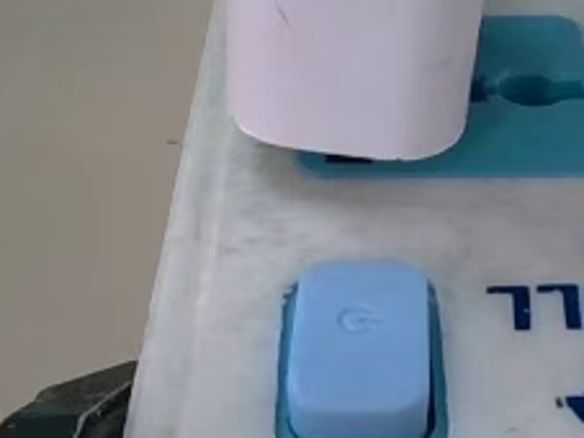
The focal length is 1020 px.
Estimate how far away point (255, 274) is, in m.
0.085
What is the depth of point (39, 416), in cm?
7.5
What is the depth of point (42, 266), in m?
0.146
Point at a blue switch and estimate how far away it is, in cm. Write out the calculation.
Location: (358, 331)
Endpoints: (286, 356), (430, 356)
Apparent span = 430 − 286 = 144 px
True span ≈ 1.0 cm
Distance = focal length × true span ÷ apparent span = 1020 × 1.0 ÷ 144 = 7.1 cm
